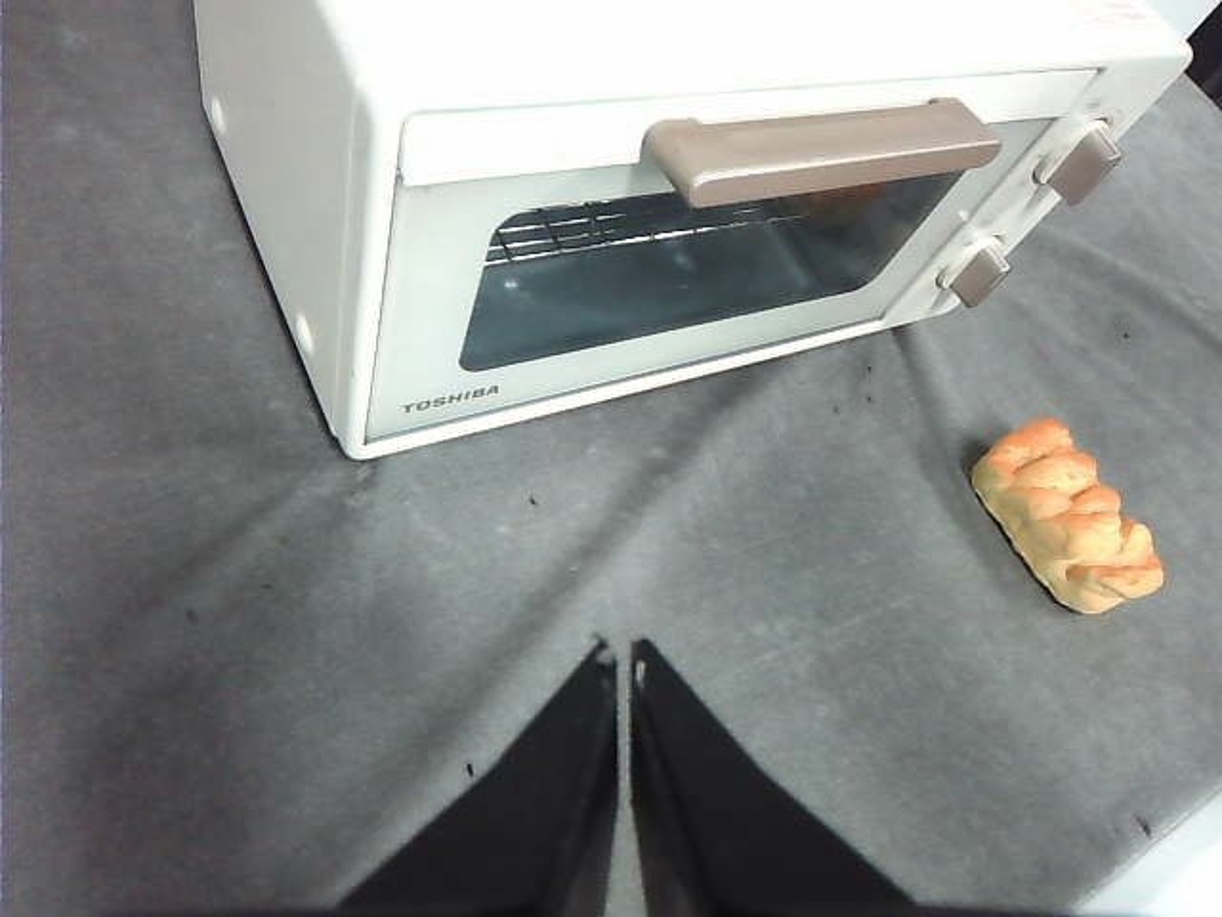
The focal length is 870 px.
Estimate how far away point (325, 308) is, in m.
0.305
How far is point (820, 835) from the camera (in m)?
0.074
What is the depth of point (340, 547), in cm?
36.2
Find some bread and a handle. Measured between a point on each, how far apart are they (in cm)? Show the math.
Bread: pixel (1089, 553), depth ≈ 43.9 cm
Handle: pixel (745, 161), depth ≈ 25.4 cm
Difference in the image plane ≈ 24.0 cm
Depth difference = 43.9 − 25.4 = 18.5 cm
Total distance = √(difference in the image plane² + depth difference²) = √(24.0² + 18.5²) = 30.3 cm
